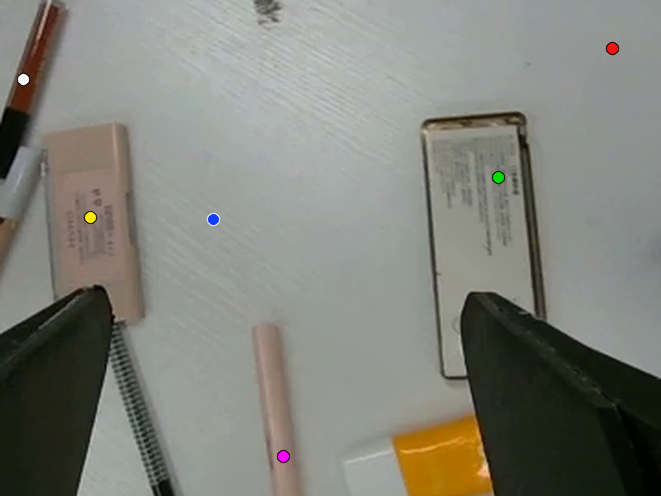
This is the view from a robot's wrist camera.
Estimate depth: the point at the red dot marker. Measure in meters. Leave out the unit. 0.37
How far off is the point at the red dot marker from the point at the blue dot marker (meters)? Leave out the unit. 0.22
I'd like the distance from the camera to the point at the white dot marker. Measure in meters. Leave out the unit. 0.37
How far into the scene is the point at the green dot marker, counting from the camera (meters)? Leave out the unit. 0.36
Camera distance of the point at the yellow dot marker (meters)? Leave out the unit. 0.37
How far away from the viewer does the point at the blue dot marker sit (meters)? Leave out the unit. 0.37
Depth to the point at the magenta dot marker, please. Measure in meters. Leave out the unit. 0.36
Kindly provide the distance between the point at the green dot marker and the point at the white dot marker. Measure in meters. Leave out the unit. 0.25
